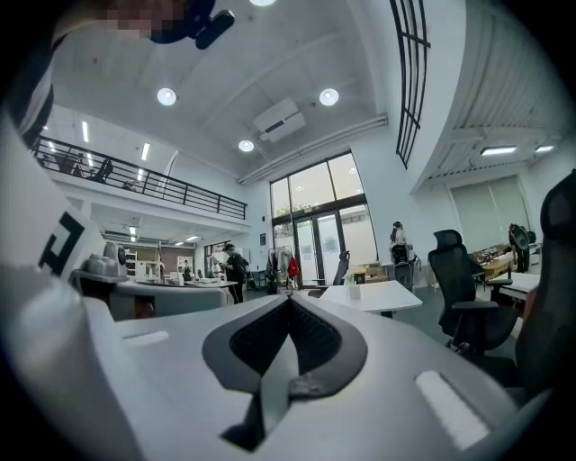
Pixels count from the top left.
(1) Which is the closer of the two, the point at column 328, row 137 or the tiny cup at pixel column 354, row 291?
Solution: the tiny cup at pixel column 354, row 291
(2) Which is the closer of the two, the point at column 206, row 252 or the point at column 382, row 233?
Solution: the point at column 382, row 233
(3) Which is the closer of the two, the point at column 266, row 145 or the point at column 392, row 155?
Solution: the point at column 392, row 155
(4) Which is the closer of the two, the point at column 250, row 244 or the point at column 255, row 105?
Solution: the point at column 255, row 105
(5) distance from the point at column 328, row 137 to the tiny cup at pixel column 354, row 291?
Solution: approx. 14.9 ft
